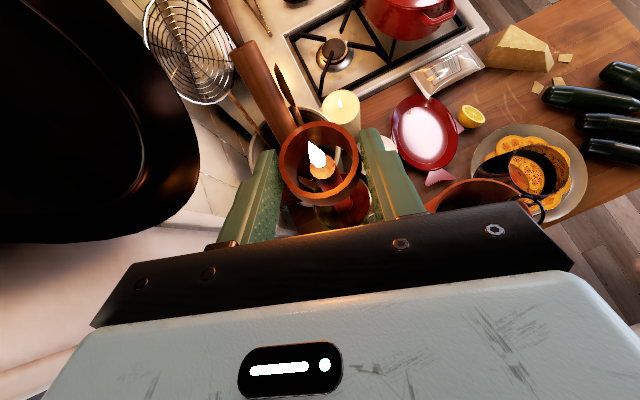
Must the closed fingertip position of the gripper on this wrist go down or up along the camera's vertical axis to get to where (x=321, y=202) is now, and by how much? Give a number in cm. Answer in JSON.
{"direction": "down", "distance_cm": 2.9}

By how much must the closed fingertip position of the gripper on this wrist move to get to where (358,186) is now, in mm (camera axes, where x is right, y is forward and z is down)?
(40, 109, 14)

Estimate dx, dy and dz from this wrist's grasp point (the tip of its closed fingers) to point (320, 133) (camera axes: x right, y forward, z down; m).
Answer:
(0.001, -0.004, -0.011)

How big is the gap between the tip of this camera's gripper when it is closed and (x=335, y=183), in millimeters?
22

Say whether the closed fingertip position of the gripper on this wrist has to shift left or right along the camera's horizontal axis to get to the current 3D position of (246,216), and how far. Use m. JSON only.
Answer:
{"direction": "left", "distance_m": 0.030}

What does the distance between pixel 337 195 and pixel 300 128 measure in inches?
1.70

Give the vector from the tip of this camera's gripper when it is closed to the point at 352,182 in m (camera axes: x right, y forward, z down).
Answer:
(0.018, -0.018, 0.018)

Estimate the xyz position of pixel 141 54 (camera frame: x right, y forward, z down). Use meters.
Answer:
(-0.137, 0.192, -0.112)

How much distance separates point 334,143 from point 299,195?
0.152ft

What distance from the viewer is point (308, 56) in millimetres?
676

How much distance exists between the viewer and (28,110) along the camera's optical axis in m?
0.13

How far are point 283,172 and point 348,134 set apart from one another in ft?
0.13

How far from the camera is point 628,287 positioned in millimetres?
1190

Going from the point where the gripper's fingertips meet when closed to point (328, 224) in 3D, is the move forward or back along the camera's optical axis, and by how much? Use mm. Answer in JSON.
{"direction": "forward", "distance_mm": 106}

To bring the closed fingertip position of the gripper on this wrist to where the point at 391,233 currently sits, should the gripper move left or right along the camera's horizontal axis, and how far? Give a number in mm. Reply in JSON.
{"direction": "right", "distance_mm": 18}

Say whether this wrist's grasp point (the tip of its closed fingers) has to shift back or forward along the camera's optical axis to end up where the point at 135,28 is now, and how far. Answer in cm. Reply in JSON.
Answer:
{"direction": "forward", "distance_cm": 17.4}

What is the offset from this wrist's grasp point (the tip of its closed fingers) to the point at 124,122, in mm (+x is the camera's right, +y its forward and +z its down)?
(-141, 29, -28)

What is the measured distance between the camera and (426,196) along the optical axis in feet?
1.84

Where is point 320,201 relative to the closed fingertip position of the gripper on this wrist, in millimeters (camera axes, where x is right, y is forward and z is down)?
(0, -15, 29)

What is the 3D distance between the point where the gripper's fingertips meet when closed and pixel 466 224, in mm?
103
